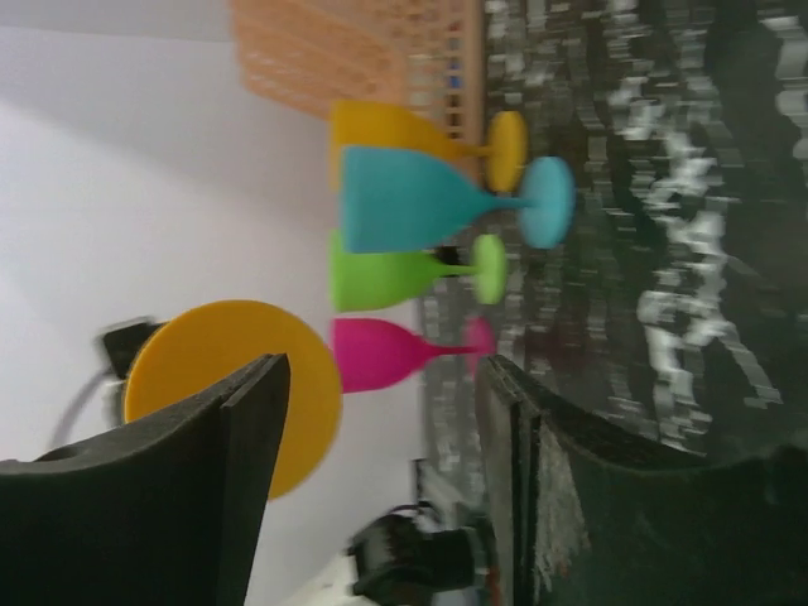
Checking: how far is the green cup from my camera right now (centimetres)? Answer in JSON. -> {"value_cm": 46.7}
Is the green cup to the gripper's left or to its right? Answer in JSON. -> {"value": "left"}
